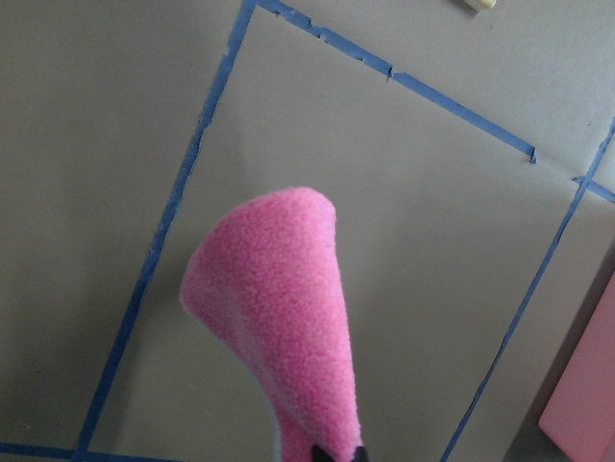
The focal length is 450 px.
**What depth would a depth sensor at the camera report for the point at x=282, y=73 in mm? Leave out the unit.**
344

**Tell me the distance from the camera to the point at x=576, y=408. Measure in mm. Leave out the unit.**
513

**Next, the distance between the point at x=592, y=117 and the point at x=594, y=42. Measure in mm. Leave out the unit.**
73

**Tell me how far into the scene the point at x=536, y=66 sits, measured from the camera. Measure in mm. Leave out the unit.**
418

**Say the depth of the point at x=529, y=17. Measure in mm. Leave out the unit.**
401

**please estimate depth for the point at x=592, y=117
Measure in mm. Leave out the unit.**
458

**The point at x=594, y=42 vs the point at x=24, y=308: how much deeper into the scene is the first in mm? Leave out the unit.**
103

